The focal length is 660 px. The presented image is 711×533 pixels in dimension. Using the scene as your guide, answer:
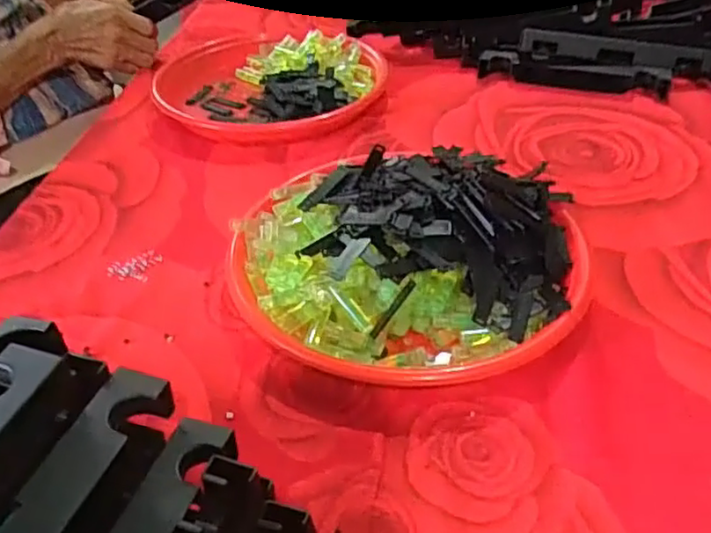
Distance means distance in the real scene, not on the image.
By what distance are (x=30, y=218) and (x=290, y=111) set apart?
0.269 m

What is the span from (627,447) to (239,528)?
0.729 ft

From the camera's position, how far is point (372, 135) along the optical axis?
26.05 inches

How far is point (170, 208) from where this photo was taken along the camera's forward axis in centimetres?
57.3

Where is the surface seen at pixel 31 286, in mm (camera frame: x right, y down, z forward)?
(-250, 15, 500)

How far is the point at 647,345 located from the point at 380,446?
191 millimetres

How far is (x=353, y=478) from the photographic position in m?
0.372

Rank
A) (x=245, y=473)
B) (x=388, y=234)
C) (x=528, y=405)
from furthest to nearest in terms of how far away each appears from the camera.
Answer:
(x=388, y=234), (x=528, y=405), (x=245, y=473)

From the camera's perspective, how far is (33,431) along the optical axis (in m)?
0.282

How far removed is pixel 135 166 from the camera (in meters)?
0.625

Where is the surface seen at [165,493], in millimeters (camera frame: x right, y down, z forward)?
(-90, 108, 313)

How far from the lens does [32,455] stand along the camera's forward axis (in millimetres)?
283

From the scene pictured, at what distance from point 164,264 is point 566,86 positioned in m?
0.468

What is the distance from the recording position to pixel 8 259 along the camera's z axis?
0.526m

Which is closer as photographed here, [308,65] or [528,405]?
[528,405]

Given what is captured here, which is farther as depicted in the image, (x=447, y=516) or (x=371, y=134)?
(x=371, y=134)

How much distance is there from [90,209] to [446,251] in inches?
12.66

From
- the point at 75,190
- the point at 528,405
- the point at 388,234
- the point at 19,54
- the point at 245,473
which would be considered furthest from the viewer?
the point at 19,54

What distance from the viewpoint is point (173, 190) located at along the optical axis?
59.8 centimetres

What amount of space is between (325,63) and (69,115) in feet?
1.054

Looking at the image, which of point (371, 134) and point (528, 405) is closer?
point (528, 405)

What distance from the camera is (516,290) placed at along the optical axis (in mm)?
450

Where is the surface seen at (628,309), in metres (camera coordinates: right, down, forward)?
(0.187, 0.029, 0.465)
